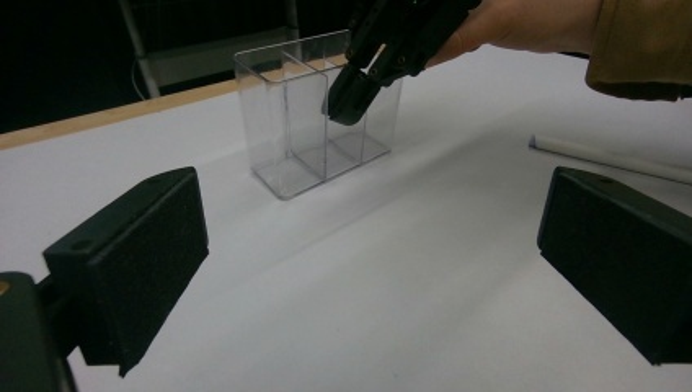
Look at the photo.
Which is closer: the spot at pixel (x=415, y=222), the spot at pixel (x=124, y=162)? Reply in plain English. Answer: Closer: the spot at pixel (x=415, y=222)
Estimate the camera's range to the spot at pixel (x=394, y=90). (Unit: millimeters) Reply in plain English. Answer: Roughly 314 mm from the viewpoint.
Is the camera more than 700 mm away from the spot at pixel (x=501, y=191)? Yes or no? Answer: no
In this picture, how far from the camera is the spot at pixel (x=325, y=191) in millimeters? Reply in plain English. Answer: About 306 mm from the camera.
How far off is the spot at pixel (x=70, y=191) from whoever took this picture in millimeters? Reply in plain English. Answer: Its depth is about 304 mm.
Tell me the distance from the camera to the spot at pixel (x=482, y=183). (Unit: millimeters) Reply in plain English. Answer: It's 316 mm away.
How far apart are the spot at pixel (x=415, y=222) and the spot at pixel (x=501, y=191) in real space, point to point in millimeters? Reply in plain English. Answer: Roughly 91 mm.
